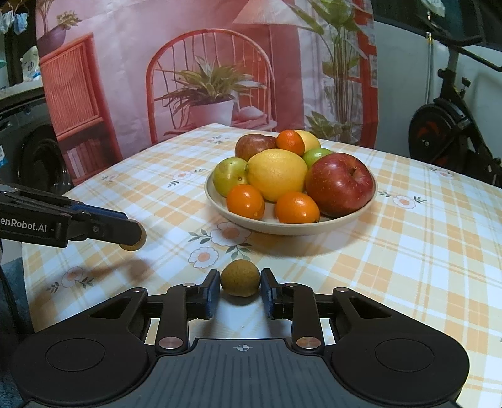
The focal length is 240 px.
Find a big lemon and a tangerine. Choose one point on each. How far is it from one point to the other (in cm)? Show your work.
Big lemon: pixel (276, 172), depth: about 22.1 cm
Tangerine: pixel (244, 200), depth: about 21.5 cm
Offset in the image plane: about 4.1 cm
Depth offset = 22.1 - 21.5 = 0.6 cm
Straight-line distance = sqrt(offset in the image plane^2 + depth offset^2) = sqrt(4.1^2 + 0.6^2) = 4.1 cm
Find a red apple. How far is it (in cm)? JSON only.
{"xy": [339, 182], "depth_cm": 18.5}
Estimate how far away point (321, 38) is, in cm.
61.5
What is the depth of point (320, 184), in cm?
19.5
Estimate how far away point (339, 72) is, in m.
0.702
